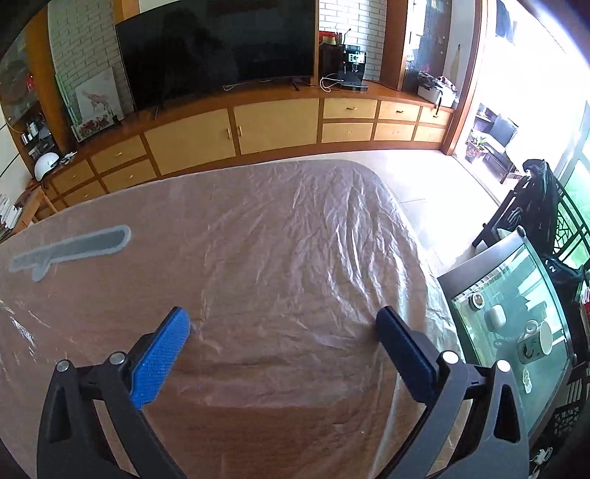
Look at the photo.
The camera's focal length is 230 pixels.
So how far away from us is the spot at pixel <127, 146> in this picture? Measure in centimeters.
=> 108.8
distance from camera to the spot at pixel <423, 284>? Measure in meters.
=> 0.122
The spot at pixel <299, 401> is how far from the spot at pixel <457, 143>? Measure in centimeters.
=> 255.1
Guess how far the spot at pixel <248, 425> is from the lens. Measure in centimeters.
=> 8.2
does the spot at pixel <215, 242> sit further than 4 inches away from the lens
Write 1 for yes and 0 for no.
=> 1
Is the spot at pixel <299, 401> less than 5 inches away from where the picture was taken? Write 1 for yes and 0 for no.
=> 1
